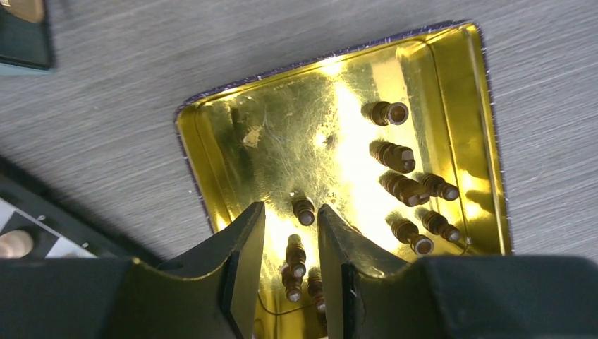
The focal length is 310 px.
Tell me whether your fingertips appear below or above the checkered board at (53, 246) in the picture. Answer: above
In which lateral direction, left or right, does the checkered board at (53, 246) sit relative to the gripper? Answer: left
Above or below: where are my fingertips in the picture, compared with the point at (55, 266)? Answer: above
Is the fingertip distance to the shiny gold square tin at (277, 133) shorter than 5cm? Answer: no
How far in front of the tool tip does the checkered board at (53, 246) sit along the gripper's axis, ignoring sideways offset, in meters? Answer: 0.010
